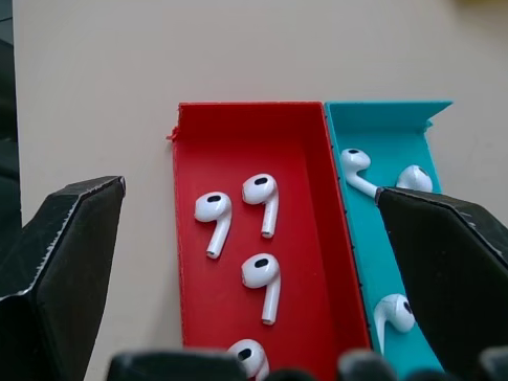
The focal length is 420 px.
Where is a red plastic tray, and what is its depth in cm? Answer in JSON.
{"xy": [225, 141], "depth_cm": 22.2}
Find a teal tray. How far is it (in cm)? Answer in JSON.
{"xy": [389, 130], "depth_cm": 23.7}
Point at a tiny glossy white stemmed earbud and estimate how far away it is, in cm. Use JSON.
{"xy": [261, 188], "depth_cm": 20.3}
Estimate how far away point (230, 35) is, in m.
0.257
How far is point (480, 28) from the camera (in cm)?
28.4
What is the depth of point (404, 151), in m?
0.234
